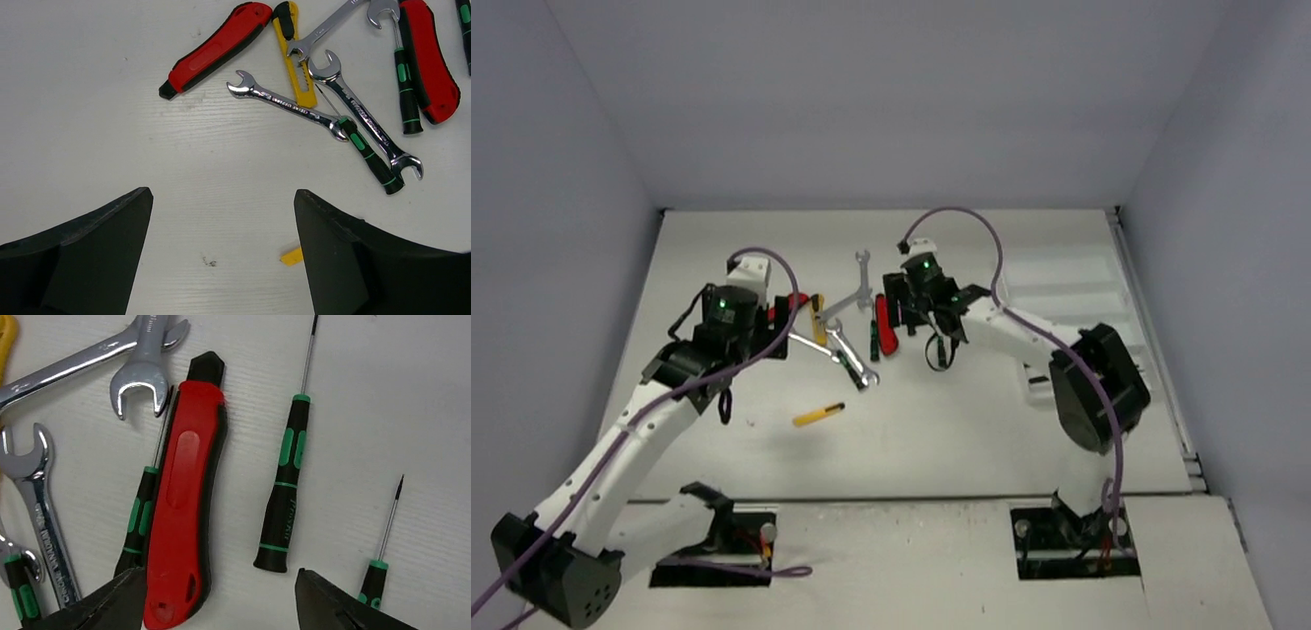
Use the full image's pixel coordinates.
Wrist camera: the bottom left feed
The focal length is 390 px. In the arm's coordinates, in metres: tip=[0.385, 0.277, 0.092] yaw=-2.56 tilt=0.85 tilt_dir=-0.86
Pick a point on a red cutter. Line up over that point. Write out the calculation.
Red cutter: at (183, 515)
Going straight down, the gripper lands at: (240, 556)
Error right in the image ≈ -0.030 m
Error up in the image ≈ 0.025 m
Image right, in the arm's axes = (cos(yaw), sin(yaw)) = (cos(-2.56), sin(-2.56)) = (-0.836, -0.549)
Image up, in the arm's axes = (-sin(yaw), cos(yaw)) = (0.549, -0.836)
Move = error right × image right + error up × image up = -0.030 × (-0.836, -0.549) + 0.025 × (0.549, -0.836) = (0.039, -0.004) m
Goal = tip + move = (0.385, 0.277) + (0.039, -0.004) = (0.424, 0.273) m
Length of the move = √(0.039² + (-0.004)²) = 0.039 m
Lined up already (within 0.02 m)? 0.039 ≥ 0.02, so no
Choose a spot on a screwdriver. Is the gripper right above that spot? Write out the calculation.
Screwdriver: at (285, 497)
Going straight down, the gripper lands at: (240, 556)
Error right in the image ≈ 0.026 m
Error up in the image ≈ 0.034 m
Image right, in the arm's axes = (cos(yaw), sin(yaw)) = (cos(-2.56), sin(-2.56)) = (-0.836, -0.549)
Image up, in the arm's axes = (-sin(yaw), cos(yaw)) = (0.549, -0.836)
Move = error right × image right + error up × image up = 0.026 × (-0.836, -0.549) + 0.034 × (0.549, -0.836) = (-0.003, -0.043) m
Goal = tip + move = (0.385, 0.277) + (-0.003, -0.043) = (0.382, 0.234) m
Length of the move = √((-0.003)² + (-0.043)²) = 0.043 m
Lined up (within 0.02 m)? 0.043 ≥ 0.02, so no
